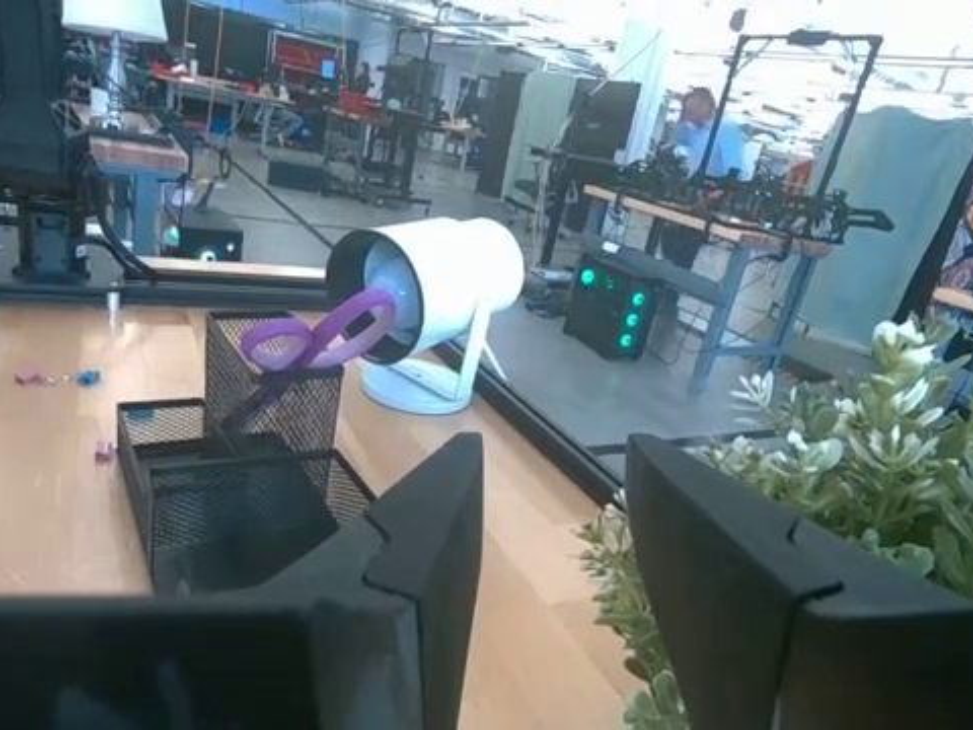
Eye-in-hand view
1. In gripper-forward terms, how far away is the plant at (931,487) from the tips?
I'd say 3.7 centimetres.
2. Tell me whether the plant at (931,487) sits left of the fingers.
No
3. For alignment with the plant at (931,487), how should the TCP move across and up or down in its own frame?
It's 9.5 centimetres to the right and 2.5 centimetres down.
